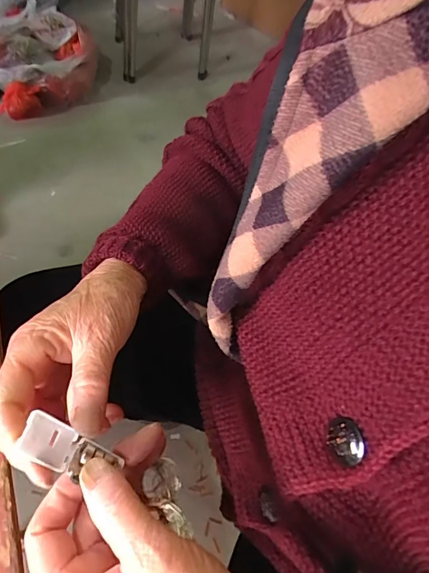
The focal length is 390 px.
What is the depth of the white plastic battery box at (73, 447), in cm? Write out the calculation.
Opposite edges: (29, 415), (123, 466)
Real size: about 5.3 cm
Size in pixels = sqrt((123 - 29)^2 + (466 - 415)^2) = 107 px
Depth = focal length * real size / size in pixels = 390 * 5.3 / 107 = 19.3 cm
